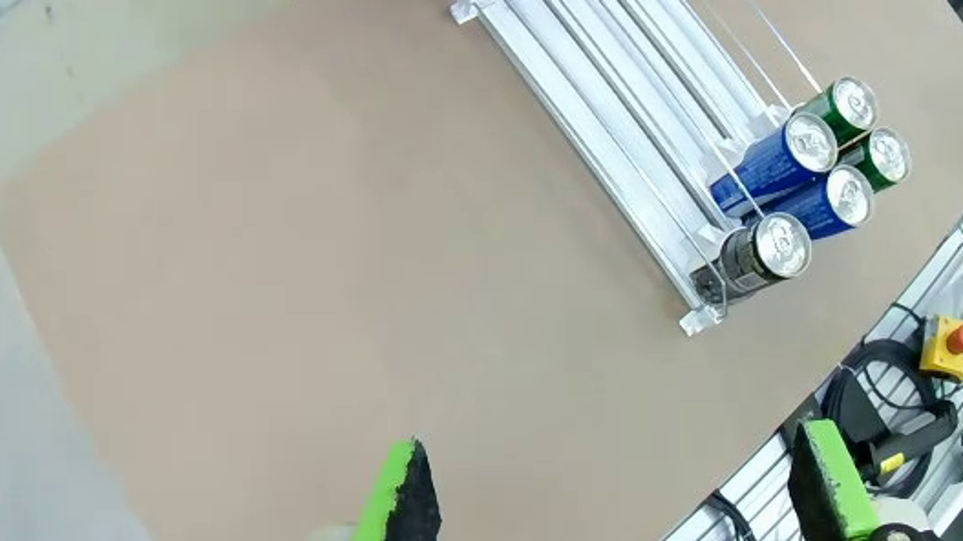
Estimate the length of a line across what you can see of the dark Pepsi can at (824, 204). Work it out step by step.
Real span ≈ 4.7 cm
Opposite edges: (813, 183), (840, 233)
Span in pixels = √((840 − 813)² + (233 − 183)²) = 57 px
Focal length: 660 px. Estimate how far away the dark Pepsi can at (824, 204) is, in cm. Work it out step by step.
Depth = focal length × real span / span in pixels = 660 × 4.7 / 57 = 54.4 cm
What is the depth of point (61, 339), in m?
0.431
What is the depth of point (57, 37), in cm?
125.1
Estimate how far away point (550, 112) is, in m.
0.597
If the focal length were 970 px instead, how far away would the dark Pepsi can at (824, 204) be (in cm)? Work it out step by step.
Depth = focal length × real span / span in pixels = 970 × 4.7 / 57 = 80.0 cm
